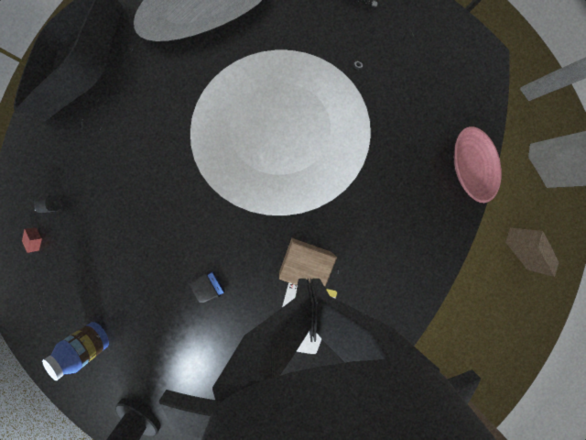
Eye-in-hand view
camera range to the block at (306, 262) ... 0.203 m
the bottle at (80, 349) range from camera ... 0.168 m
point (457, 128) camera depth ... 0.234 m
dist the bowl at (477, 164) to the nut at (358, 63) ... 0.207 m
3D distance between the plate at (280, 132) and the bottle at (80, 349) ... 0.377 m
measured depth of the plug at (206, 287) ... 0.221 m
